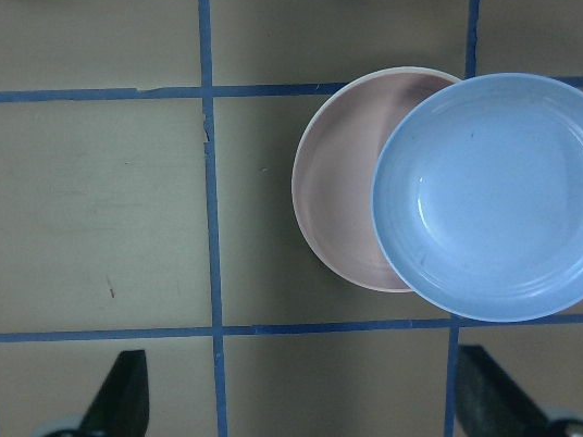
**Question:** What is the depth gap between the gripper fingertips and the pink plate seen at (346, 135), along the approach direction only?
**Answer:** Around 32 centimeters forward.

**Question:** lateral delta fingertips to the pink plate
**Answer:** My estimate is 7 centimeters right.

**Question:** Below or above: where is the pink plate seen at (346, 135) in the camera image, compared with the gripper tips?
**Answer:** The pink plate seen at (346, 135) appears above the gripper tips in the camera image.

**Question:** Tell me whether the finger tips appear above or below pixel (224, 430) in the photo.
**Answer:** In the photo, the finger tips are above pixel (224, 430).

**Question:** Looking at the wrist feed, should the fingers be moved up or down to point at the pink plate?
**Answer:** Should be up.

